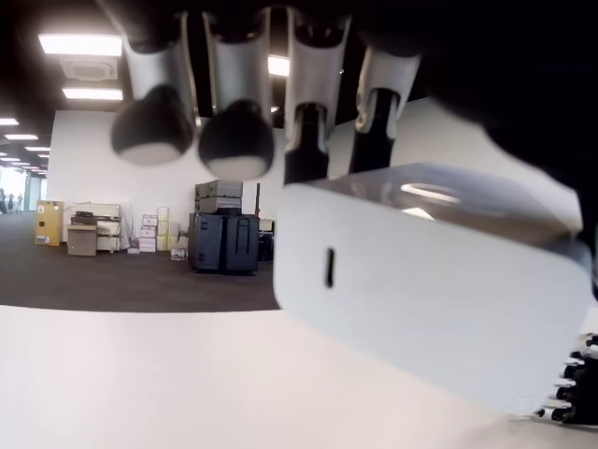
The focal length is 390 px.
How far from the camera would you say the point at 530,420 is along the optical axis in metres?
0.262

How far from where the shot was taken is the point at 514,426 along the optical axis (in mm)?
258

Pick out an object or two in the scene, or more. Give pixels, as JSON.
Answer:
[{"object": "charger", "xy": [430, 298]}]

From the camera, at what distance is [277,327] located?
0.573m

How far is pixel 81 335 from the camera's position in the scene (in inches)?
17.00

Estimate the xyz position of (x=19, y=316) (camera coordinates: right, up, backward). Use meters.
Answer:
(-0.416, -0.130, -0.444)

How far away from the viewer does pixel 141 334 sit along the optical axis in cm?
47.8

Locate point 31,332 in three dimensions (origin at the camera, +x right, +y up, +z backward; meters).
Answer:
(-0.349, -0.135, -0.396)

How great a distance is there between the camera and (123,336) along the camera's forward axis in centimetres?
46.0

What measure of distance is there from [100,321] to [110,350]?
0.404 ft

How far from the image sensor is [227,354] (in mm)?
447

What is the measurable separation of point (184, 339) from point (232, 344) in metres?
0.065

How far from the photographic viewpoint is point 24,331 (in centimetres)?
39.4
